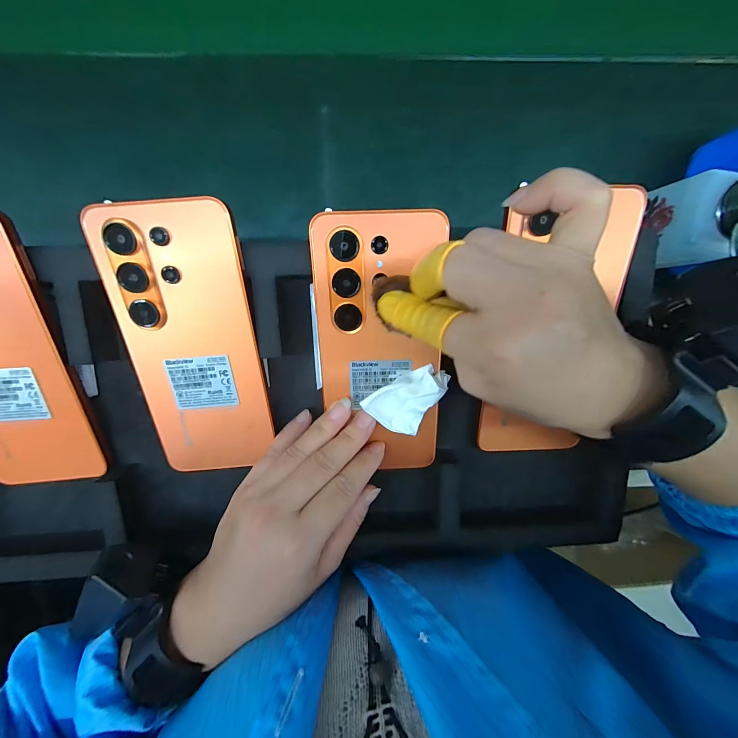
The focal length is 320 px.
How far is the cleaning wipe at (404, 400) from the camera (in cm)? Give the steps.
Edges: (431, 364), (386, 429)
Physical size parallel to the image plane: about 5.0 cm
Size in pixels = sqrt((431 - 386)^2 + (429 - 364)^2) = 79 px
Distance from the camera = focal length * physical size / size in pixels = 320 * 5.0 / 79 = 20.3 cm
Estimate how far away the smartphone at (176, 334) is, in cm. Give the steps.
Edges: (149, 200), (237, 467)
Physical size parallel to the image plane: about 17.2 cm
Size in pixels = sqrt((237 - 149)^2 + (467 - 200)^2) = 281 px
Distance from the camera = focal length * physical size / size in pixels = 320 * 17.2 / 281 = 19.6 cm
